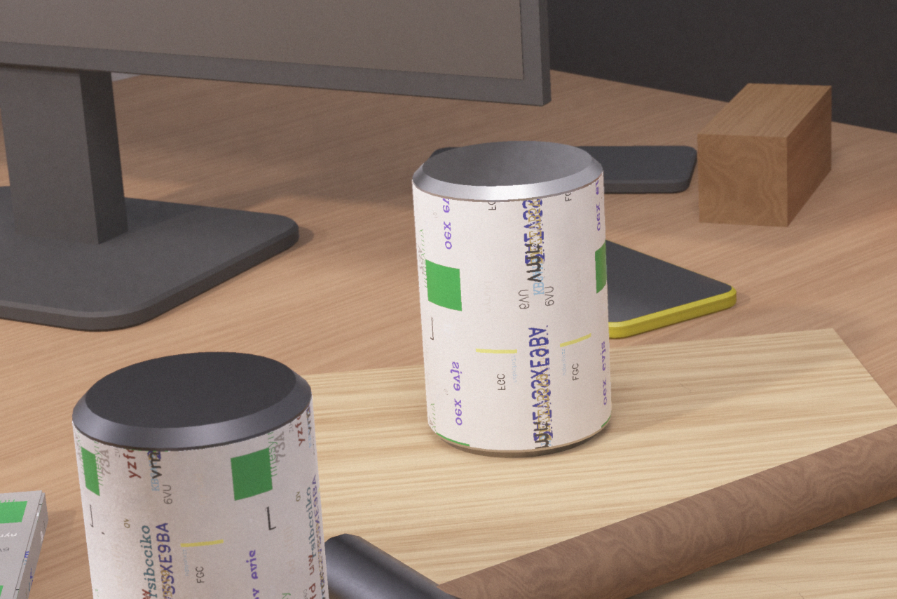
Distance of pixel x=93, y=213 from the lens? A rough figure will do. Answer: approximately 45 inches
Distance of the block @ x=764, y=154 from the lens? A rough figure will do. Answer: approximately 44 inches
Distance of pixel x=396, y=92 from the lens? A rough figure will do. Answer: approximately 40 inches
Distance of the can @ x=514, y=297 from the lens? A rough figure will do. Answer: approximately 33 inches
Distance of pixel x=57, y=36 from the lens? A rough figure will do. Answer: approximately 43 inches
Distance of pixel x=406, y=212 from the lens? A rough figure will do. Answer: approximately 47 inches
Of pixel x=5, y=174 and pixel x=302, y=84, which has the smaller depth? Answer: pixel x=302, y=84
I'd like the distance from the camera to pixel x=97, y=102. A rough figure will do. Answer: approximately 44 inches
